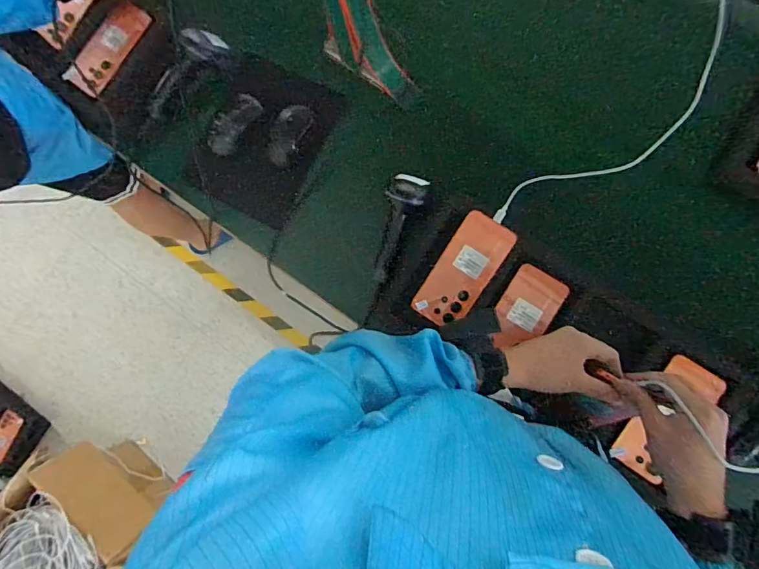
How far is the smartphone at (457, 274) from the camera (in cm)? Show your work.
Edge pixels: (496, 221), (430, 321)
Actual size across the view ≈ 17.3 cm
Size in the image = sqrt((496 - 430)^2 + (321 - 221)^2) = 120 px
Focal length ≈ 450 px
Depth = focal length * actual size / size in the image = 450 * 17.3 / 120 = 64.9 cm
